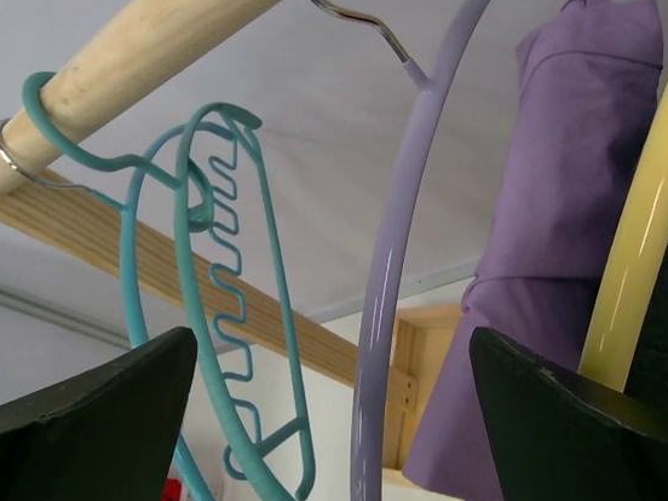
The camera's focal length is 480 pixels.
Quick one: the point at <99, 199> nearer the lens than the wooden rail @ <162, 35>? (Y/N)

N

